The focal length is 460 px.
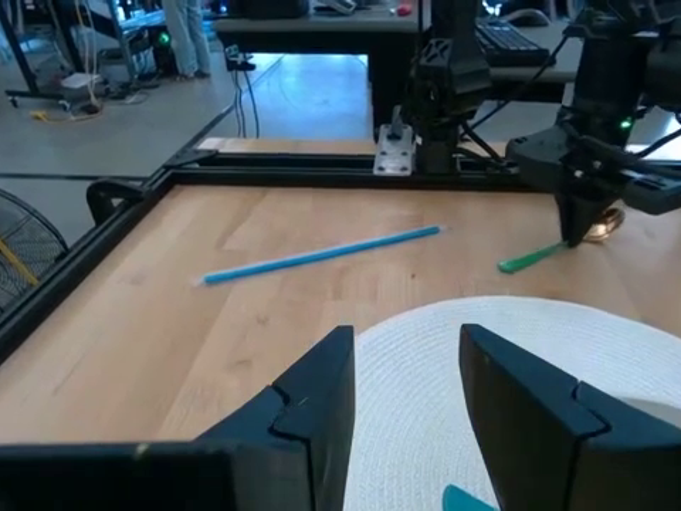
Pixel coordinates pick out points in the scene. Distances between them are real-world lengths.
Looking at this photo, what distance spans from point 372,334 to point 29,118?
4313mm

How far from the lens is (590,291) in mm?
420

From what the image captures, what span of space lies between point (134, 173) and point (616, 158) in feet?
9.226

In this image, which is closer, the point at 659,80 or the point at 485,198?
the point at 659,80

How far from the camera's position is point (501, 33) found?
101.1 cm

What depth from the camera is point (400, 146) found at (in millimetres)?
661

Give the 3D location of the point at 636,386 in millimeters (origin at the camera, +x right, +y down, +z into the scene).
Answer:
(218, 97, 325)

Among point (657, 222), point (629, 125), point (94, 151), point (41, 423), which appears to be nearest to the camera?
point (41, 423)

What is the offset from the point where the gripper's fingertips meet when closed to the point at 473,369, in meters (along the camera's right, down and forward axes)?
(0.013, 0.004, -0.014)

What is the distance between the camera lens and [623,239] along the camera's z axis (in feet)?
1.604

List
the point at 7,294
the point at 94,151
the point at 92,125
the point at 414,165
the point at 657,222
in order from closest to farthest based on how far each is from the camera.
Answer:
the point at 657,222
the point at 414,165
the point at 7,294
the point at 94,151
the point at 92,125

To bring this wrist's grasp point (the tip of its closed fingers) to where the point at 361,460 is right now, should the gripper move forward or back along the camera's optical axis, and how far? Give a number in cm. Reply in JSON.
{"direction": "forward", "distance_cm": 18.4}

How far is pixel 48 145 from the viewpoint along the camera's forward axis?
322.9 cm

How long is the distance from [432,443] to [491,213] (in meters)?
0.329

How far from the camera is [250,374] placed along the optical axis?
14.23 inches

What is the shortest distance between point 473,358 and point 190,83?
4.910 meters

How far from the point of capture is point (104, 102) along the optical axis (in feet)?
13.226

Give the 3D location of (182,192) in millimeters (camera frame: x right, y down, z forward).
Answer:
(-213, -85, 632)

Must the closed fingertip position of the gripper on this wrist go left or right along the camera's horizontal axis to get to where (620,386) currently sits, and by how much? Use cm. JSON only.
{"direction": "right", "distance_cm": 19.1}

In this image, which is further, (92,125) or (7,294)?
(92,125)

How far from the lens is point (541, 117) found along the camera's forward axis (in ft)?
2.915

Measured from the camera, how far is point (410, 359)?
36.1 cm

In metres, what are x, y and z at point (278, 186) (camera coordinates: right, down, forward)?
(-0.083, -0.094, 0.633)

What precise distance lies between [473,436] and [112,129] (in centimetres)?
373.9

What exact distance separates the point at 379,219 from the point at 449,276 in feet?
0.429

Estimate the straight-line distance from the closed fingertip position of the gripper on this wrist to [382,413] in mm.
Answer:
232

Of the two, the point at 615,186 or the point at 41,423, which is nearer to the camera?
the point at 41,423
